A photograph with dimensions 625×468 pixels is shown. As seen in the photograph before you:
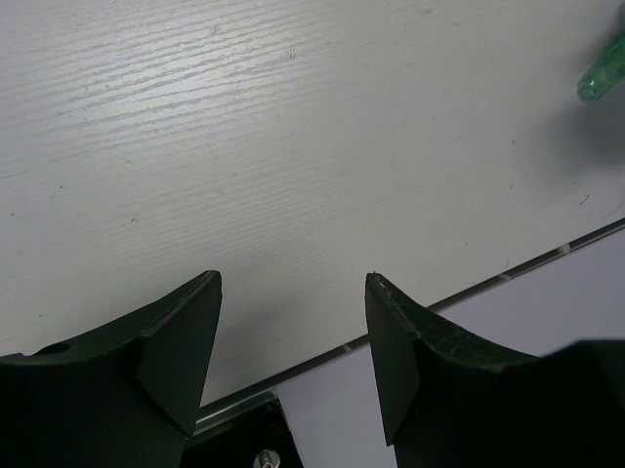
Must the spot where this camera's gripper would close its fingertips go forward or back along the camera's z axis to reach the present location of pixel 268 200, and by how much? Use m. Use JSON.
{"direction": "forward", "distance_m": 0.100}

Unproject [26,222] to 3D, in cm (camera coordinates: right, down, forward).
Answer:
(-15.6, -0.8, 21.2)

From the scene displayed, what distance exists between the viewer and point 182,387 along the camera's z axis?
0.106 metres

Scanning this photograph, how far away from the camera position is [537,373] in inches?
1.64

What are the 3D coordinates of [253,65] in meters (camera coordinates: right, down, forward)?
(-0.032, -0.106, 0.235)

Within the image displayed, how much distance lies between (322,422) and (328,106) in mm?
227

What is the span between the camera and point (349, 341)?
284 mm

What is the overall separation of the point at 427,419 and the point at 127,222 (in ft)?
0.676

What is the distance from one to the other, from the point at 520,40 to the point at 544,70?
33 millimetres

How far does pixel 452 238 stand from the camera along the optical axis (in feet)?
0.972

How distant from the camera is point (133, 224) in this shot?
0.749ft

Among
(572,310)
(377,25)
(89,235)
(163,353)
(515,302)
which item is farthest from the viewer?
(572,310)

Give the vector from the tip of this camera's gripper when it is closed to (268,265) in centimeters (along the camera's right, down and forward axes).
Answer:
(-1.9, 0.2, 10.7)

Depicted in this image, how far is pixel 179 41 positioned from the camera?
0.221 meters

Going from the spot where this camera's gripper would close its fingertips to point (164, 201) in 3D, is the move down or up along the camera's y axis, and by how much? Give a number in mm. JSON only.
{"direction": "up", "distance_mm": 39}

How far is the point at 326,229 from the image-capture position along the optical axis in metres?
0.265

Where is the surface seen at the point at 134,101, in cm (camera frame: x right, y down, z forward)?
(-9.8, -7.8, 21.9)

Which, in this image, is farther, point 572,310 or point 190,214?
point 572,310

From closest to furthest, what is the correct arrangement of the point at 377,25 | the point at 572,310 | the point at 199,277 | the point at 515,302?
the point at 199,277
the point at 377,25
the point at 515,302
the point at 572,310

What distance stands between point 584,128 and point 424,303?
0.203m

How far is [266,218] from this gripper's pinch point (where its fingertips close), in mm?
108

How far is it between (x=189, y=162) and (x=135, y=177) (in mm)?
33

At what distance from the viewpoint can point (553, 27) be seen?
295 mm

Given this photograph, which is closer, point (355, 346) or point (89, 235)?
point (89, 235)

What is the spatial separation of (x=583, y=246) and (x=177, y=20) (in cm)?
36.7

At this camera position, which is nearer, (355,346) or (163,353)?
(163,353)

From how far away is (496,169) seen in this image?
299 mm
